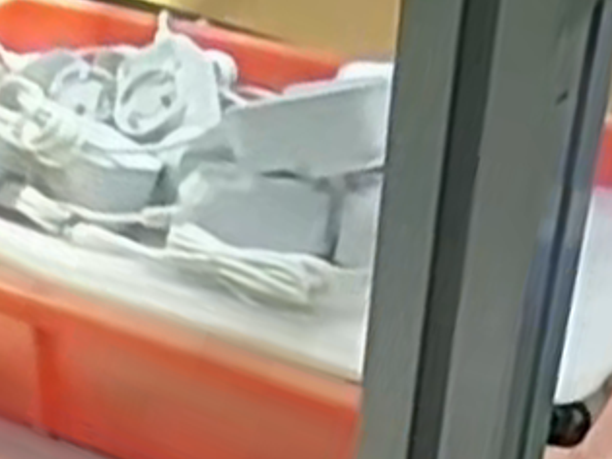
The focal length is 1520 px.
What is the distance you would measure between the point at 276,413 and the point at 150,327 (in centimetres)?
5.5

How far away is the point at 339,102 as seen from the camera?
2.124 ft

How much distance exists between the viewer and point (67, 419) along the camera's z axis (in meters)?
0.595

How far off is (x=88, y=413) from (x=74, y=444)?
0.018m

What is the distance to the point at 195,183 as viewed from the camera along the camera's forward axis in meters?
0.677

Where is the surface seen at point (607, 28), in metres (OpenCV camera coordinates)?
(0.069, -0.046, 0.365)

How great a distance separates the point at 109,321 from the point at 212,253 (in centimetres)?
7.9

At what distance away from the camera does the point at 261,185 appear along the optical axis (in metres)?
0.661

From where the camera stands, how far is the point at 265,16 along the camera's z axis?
1.030m

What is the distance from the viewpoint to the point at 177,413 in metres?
0.565

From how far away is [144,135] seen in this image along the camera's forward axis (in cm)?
73.5

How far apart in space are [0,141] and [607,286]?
0.295 metres

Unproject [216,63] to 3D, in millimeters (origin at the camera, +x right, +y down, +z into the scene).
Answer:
(-46, -85, 786)

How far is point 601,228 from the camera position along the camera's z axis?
72.7 cm

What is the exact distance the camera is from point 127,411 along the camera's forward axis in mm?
576

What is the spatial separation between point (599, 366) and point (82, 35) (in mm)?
327

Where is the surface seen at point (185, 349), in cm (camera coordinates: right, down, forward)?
(-4.3, 4.3, 54.0)
